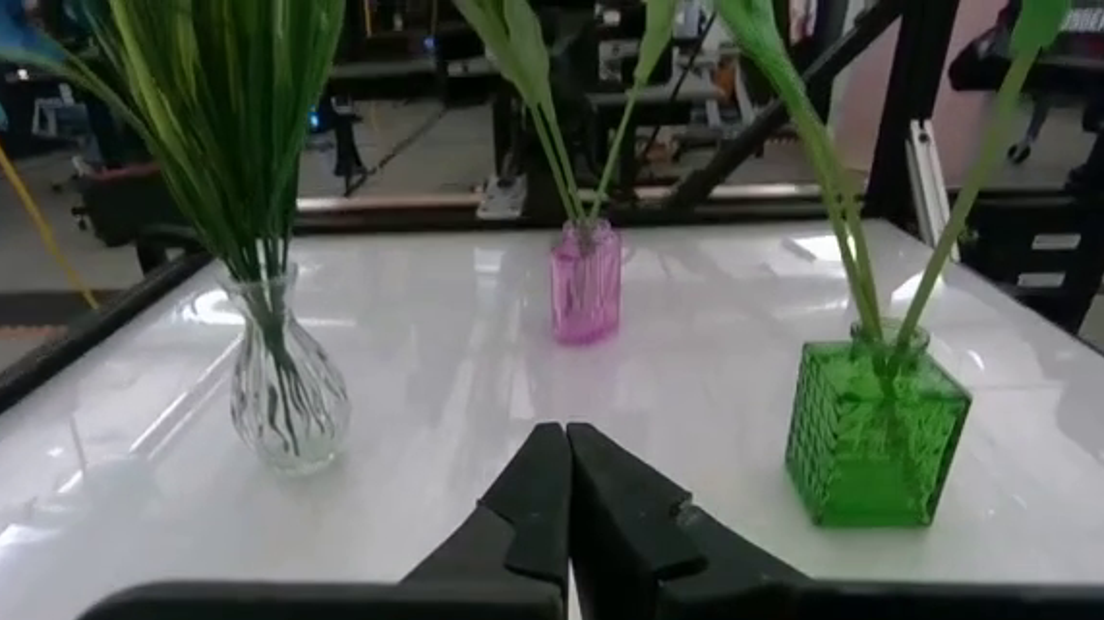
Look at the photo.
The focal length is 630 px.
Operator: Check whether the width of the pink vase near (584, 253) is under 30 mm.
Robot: no
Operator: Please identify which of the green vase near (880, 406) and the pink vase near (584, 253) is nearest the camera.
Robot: the green vase
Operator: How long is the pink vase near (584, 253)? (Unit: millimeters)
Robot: roughly 78 mm
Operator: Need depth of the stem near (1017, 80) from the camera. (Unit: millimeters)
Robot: roughly 183 mm
